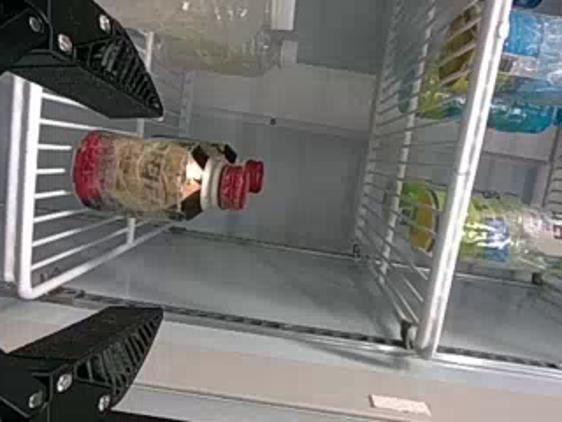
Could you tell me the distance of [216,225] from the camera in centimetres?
59.9

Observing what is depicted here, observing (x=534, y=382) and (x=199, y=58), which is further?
(x=199, y=58)

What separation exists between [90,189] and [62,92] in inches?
6.39

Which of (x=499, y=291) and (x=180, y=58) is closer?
(x=180, y=58)

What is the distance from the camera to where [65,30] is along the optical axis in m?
0.125

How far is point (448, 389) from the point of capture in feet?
0.830

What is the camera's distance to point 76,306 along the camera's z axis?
30.5 cm

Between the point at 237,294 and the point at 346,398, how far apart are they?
0.547 ft

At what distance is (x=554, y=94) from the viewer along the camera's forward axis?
28.8 centimetres

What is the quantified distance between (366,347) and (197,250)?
274mm

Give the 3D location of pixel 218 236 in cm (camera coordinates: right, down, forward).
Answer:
(-9.2, 3.8, 57.2)

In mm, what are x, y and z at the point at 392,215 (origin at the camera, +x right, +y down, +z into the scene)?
(121, 5, 410)

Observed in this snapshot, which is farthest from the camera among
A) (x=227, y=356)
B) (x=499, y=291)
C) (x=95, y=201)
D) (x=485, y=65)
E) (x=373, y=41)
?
(x=373, y=41)

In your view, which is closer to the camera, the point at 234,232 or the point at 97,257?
the point at 97,257

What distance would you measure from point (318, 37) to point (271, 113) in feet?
0.430

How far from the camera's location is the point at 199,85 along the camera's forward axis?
570 millimetres

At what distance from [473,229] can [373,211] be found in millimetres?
216

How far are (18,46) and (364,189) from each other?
0.499 metres

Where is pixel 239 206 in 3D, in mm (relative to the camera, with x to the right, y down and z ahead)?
(-34, -4, 316)

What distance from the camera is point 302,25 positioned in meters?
0.558

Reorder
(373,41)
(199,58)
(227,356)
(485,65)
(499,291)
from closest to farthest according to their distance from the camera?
(485,65) < (227,356) < (199,58) < (499,291) < (373,41)

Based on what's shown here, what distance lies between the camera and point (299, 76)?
563 millimetres

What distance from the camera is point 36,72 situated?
13.5 cm
